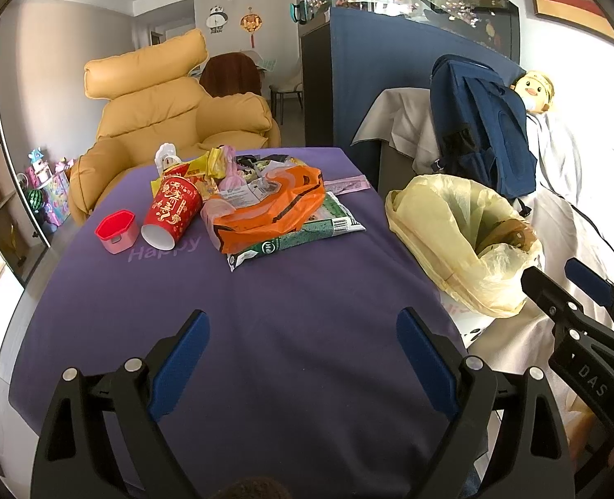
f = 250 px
Looking at this photo, what's the depth of the spot at (322, 460)? Measure in inches. No need to be exact. Number only.
5
How long would a straight line from the spot at (473, 362) to the spot at (322, 460) be? Measure in inches. No need to be exact. Number only.
5
For this photo, is the spot at (286, 458) or the spot at (511, 323) closer to the camera?
spot at (286, 458)
Roughly how far is the spot at (286, 458) from the spot at (448, 153) in the actual scene? Measure in inches. No need to be exact. Number only.
24
Tell me the distance from the viewpoint to the spot at (259, 457). Measure in inches. No need to be exact. Number only.
5
Say how far the spot at (511, 323) is from the spot at (259, 457). Measure in inches. No need to be exact. Number only.
18
Estimate depth: the spot at (448, 153). Measure in inches. No need to be exact. Number only.
19
If I'm looking through this camera, how far away is the spot at (398, 431)? Measure in inches. No need to be exact. Number only.
6
